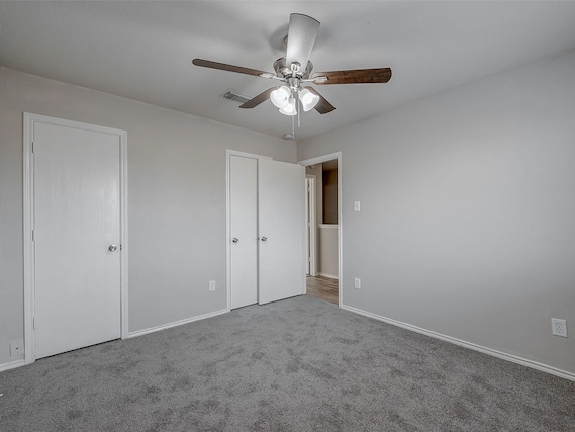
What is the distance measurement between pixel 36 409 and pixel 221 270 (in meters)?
1.89

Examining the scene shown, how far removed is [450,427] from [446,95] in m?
2.59

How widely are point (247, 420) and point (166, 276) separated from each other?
185 centimetres

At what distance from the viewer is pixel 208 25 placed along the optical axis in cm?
173

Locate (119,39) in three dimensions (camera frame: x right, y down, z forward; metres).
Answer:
(-1.13, -1.19, 1.87)

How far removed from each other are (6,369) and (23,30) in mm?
2431

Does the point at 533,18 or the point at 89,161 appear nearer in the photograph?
the point at 533,18

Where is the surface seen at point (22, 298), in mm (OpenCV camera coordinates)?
(-2122, 667, 2261)

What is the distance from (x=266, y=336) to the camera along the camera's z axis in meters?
2.68

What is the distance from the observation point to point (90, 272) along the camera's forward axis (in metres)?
2.55

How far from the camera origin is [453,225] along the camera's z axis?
2.47 metres

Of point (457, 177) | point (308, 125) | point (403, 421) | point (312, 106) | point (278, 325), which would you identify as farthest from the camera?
point (308, 125)

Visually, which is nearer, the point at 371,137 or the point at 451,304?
the point at 451,304

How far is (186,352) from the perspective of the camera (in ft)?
7.85

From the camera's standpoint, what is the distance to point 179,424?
154 centimetres

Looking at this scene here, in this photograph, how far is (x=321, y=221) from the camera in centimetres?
568

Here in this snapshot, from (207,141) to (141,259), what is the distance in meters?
1.52

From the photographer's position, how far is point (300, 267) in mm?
4100

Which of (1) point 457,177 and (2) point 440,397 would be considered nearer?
(2) point 440,397

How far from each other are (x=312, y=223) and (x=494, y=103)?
3.66 meters

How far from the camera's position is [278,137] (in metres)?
4.01

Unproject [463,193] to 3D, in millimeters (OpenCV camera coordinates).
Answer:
(1600, -201, 2403)

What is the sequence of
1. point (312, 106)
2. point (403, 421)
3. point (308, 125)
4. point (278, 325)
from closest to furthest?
point (403, 421)
point (312, 106)
point (278, 325)
point (308, 125)
